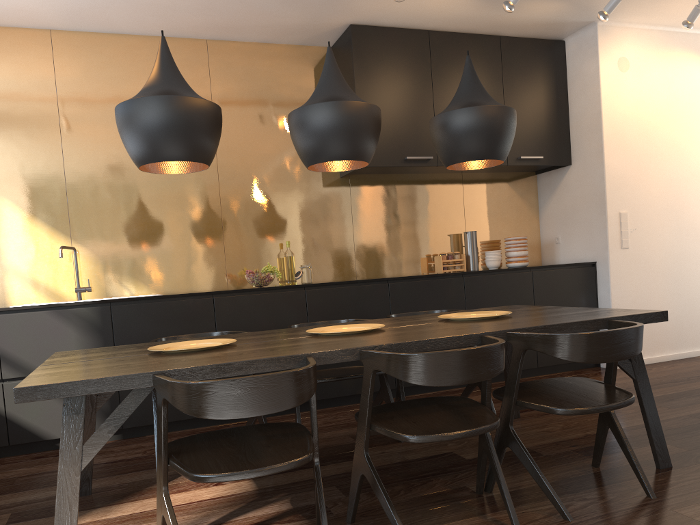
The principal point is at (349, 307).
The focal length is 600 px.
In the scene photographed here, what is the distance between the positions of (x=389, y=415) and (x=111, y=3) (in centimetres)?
335

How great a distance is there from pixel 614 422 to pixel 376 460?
1.13 metres

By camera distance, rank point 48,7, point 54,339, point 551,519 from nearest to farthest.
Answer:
point 551,519 → point 54,339 → point 48,7

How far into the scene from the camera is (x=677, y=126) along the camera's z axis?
512 centimetres

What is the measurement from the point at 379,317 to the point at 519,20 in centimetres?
256

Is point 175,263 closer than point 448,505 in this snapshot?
No

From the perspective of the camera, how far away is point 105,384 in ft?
5.99

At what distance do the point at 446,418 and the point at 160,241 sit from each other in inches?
121

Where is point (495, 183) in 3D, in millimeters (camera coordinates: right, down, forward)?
(1328, -1132, 5500)

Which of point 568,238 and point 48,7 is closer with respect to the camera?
point 48,7

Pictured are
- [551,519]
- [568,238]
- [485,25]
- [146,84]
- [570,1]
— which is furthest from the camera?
[568,238]

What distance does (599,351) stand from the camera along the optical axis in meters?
2.13

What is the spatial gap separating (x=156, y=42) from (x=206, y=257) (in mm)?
1612

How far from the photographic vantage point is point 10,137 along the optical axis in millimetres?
4150

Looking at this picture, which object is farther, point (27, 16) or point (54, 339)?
point (27, 16)

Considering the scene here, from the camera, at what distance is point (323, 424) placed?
3.81m

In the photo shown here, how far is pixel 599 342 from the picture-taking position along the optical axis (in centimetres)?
212

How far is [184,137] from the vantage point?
2270 millimetres

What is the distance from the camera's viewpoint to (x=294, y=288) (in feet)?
13.7

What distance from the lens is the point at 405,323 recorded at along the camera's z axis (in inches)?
114

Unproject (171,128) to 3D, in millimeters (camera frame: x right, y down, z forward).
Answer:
(-663, -666, 2241)

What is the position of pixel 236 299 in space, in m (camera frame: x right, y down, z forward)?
(-0.76, -0.06, 4.01)

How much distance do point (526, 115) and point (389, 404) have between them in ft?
11.7
